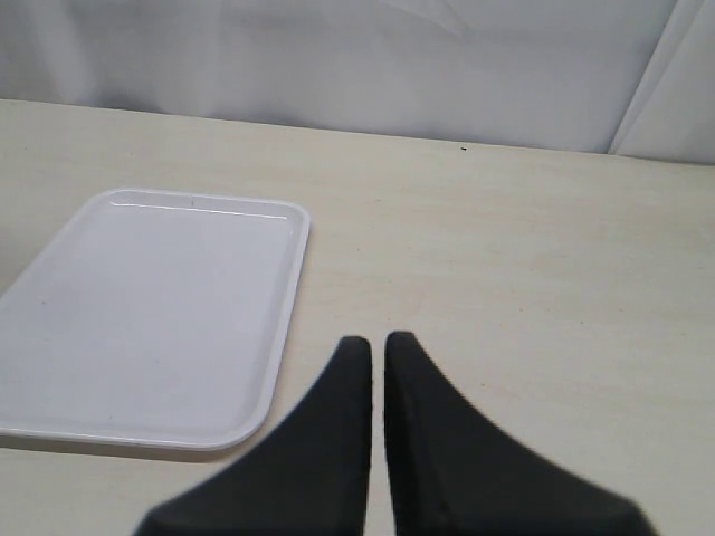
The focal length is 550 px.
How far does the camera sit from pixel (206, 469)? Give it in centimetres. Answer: 31.2cm.
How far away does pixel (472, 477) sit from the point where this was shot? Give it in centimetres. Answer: The camera is 6.3cm from pixel (472, 477).
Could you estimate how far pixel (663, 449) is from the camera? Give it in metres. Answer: Somewhere near 0.343m.
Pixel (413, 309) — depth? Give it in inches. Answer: Somewhere near 17.0in.
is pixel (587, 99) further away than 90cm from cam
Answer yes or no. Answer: No
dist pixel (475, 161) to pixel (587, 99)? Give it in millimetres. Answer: That's roughly 149mm.
